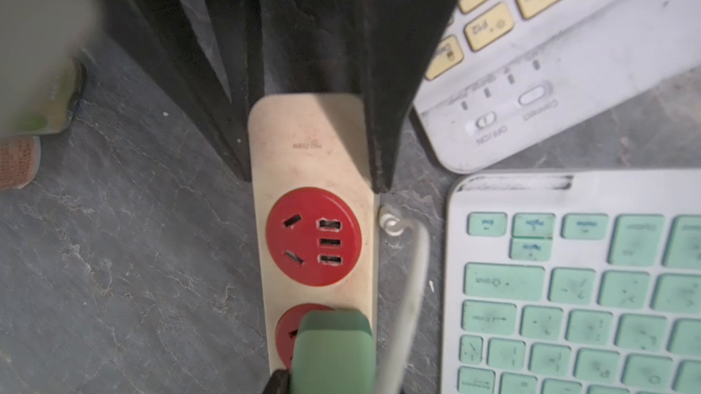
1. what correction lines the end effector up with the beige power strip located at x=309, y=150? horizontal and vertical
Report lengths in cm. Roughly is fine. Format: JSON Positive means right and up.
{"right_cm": -1, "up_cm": 6}
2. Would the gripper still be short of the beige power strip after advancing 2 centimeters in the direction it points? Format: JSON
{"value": true}
